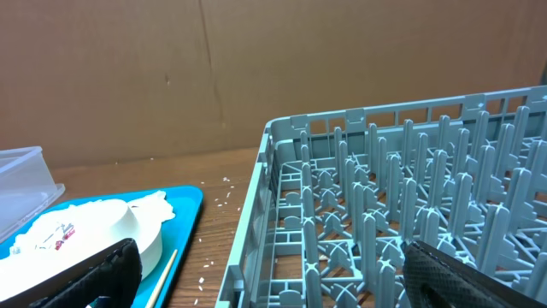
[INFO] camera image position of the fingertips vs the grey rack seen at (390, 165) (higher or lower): lower
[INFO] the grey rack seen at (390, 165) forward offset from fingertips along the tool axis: 23.3 centimeters
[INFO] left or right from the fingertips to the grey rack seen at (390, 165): right
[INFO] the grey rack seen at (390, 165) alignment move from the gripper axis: 14.6 centimeters right and 8.5 centimeters down
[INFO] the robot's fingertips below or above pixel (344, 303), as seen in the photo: above
